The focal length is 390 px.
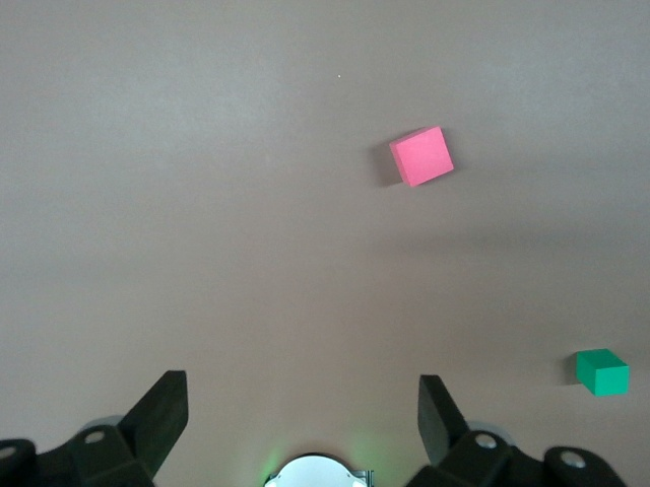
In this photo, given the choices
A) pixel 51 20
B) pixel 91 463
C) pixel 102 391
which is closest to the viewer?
pixel 91 463

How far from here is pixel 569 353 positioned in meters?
0.64

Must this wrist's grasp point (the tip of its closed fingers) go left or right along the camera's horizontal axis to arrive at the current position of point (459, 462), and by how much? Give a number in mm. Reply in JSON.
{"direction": "right", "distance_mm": 42}

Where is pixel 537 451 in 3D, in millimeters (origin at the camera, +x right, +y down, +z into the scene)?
(374, 365, 696)

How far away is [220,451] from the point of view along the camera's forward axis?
71.2 centimetres

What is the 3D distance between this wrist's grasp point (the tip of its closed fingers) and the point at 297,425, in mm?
586

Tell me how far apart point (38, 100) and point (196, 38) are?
0.25m

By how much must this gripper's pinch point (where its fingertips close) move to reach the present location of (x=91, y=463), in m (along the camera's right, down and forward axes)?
(-0.046, -0.011, -0.071)

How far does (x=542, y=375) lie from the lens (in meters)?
0.65

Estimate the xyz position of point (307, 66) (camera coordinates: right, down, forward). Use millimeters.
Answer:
(-28, -246, 530)

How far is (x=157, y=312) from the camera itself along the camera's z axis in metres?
0.64

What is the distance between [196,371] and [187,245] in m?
0.22

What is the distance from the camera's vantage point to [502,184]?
1.862ft

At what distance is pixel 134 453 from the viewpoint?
114mm

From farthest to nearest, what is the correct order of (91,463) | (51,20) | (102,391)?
(102,391) > (51,20) > (91,463)

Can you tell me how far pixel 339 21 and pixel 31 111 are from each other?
0.45m

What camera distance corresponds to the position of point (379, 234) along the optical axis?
59.3 cm

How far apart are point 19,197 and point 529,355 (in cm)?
83.9

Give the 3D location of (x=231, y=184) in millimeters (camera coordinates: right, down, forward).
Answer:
(-142, -93, 576)

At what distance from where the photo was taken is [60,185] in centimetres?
58.3

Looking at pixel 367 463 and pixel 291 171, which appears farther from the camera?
pixel 367 463

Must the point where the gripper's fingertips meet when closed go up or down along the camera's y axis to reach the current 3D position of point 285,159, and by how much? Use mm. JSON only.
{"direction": "up", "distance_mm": 189}

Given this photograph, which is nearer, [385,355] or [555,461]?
[555,461]

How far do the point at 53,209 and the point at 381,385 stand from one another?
1.935 ft

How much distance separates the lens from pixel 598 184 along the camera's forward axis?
564 mm

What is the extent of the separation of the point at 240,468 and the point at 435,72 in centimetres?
73.9

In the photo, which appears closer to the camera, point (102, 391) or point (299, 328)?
point (299, 328)
